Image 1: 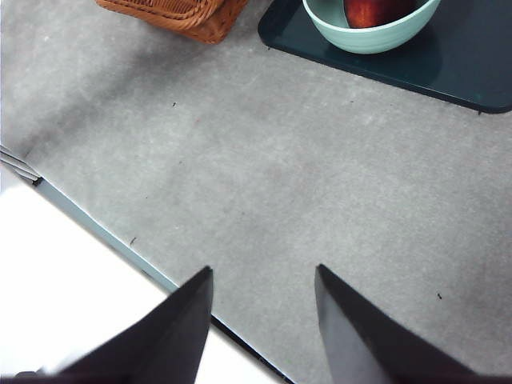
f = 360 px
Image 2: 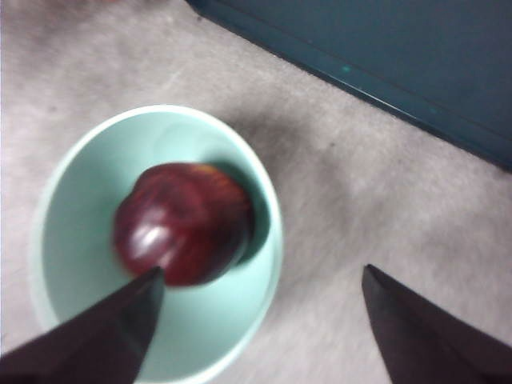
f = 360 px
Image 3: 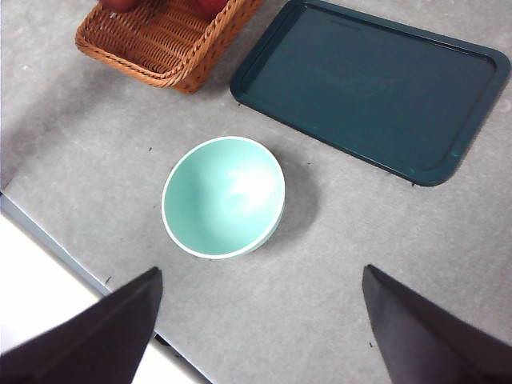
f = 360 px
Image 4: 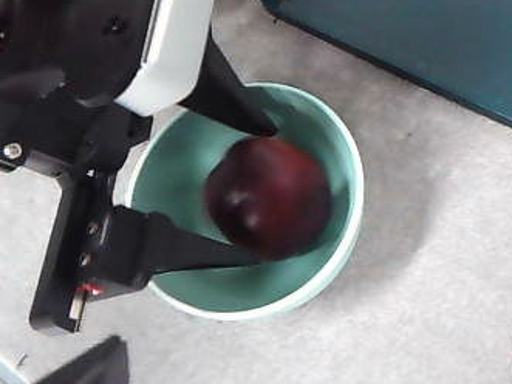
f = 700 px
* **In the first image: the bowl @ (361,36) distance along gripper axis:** 20.9 centimeters
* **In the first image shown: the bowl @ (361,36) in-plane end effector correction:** right: 7.8 centimeters / up: 8.3 centimeters
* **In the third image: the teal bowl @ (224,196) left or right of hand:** left
